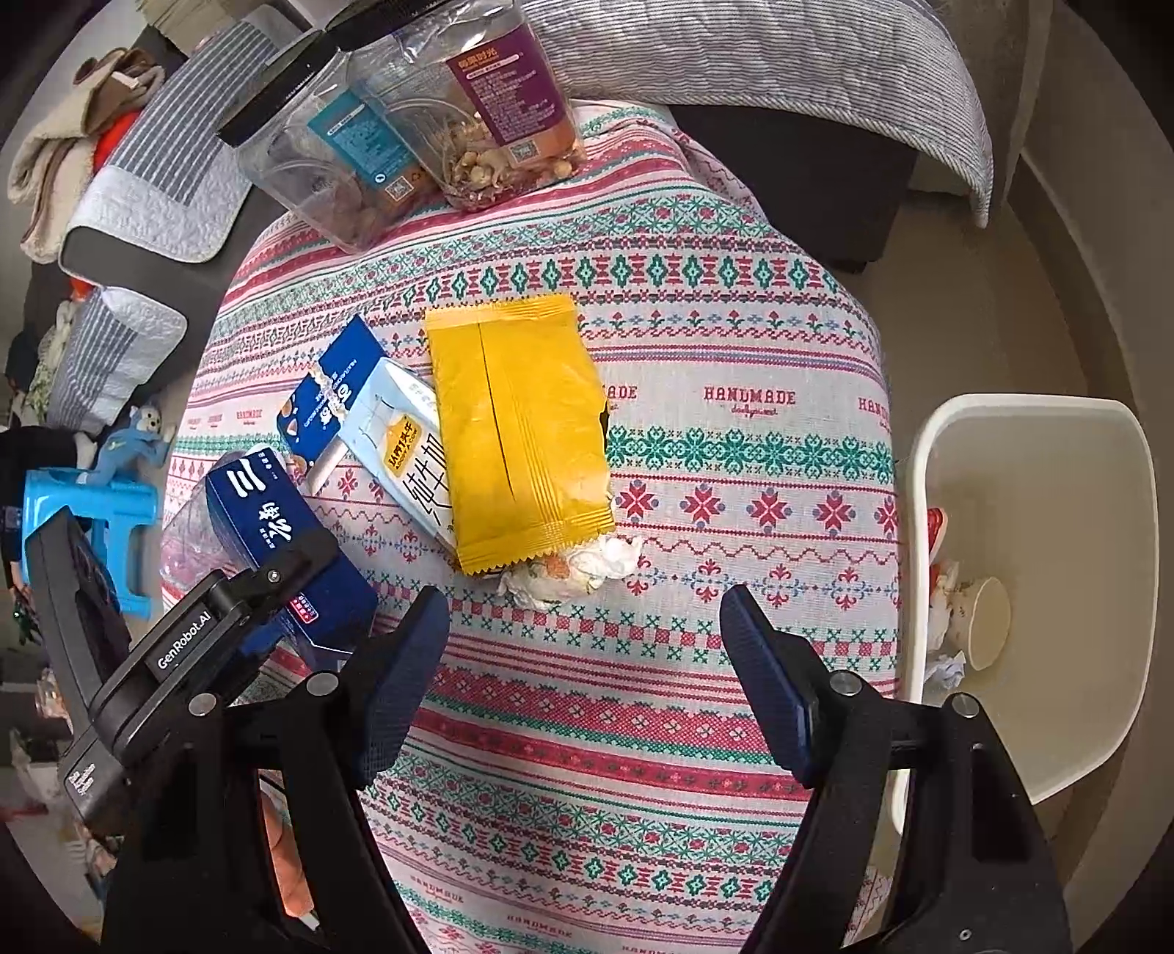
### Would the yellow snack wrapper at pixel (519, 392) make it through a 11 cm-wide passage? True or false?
True

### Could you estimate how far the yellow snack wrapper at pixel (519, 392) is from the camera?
Approx. 18.5 cm

